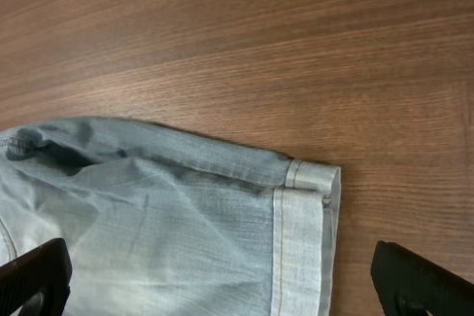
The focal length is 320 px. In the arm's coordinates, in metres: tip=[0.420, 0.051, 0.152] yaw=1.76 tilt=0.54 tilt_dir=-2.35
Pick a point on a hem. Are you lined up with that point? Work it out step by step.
Hem: at (303, 228)
Spot straight below the gripper: (289, 191)
Error right in the picture: about 0.009 m
Error up in the picture: about -0.025 m
Picture right, in the arm's axes = (cos(yaw), sin(yaw)) = (cos(1.76), sin(1.76)) = (-0.188, 0.982)
Picture up, in the arm's axes = (-sin(yaw), cos(yaw)) = (-0.982, -0.188)
Move = error right * picture right + error up * picture up = 0.009 * (-0.188, 0.982) + (-0.025) * (-0.982, -0.188) = (0.023, 0.014) m
New position = tip + move = (0.420, 0.051) + (0.023, 0.014) = (0.443, 0.065) m
Distance to move = sqrt(0.023^2 + 0.014^2) = 0.027 m
Lined up (within 0.02 m)? 0.027 >= 0.02, so no
